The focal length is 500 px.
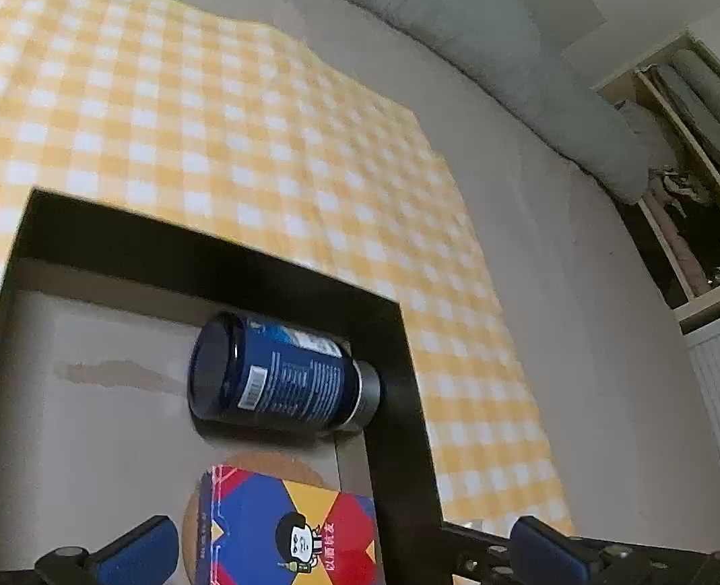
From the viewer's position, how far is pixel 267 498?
20.7 centimetres

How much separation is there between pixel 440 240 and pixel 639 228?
116.9cm

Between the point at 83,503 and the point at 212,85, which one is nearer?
the point at 83,503

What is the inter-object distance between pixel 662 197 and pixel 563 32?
1.983 ft

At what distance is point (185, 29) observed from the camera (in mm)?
431

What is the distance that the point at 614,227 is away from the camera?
48.06 inches

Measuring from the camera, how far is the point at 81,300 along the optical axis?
22.5 centimetres

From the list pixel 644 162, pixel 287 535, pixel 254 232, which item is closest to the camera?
pixel 287 535

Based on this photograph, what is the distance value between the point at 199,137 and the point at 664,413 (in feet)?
2.887

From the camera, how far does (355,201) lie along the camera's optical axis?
446 millimetres

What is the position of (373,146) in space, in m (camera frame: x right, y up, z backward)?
(0.015, 0.161, -0.537)

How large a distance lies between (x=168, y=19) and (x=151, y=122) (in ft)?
0.586

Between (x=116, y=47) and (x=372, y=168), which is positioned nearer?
(x=116, y=47)

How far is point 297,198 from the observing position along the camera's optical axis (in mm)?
393

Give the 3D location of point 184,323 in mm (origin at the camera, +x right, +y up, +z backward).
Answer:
(-94, -14, -260)

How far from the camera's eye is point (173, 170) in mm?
324

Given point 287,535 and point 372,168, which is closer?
point 287,535

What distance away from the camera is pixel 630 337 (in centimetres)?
84.7

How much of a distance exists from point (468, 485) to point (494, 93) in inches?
38.71

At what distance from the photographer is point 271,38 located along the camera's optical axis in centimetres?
50.1

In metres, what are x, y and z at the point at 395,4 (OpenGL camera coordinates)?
(0.072, 0.571, -0.866)

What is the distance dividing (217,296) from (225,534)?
0.388 ft

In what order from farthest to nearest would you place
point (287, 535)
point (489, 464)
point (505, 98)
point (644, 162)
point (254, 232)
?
1. point (644, 162)
2. point (505, 98)
3. point (489, 464)
4. point (254, 232)
5. point (287, 535)
